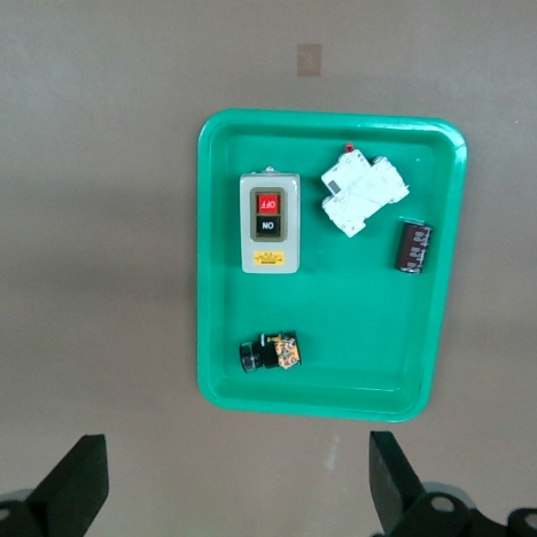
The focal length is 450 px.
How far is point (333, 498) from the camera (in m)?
0.579
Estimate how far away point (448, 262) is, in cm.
45.6
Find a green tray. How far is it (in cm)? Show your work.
Location: (365, 319)
Endpoints: (317, 414), (334, 114)
Size in pixels = sqrt((334 - 317)^2 + (414 - 114)^2) = 300 px
Actual size: about 33.0 cm
Distance = focal length * actual size / size in pixels = 450 * 33.0 / 300 = 49.5 cm
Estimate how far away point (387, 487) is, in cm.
12.4
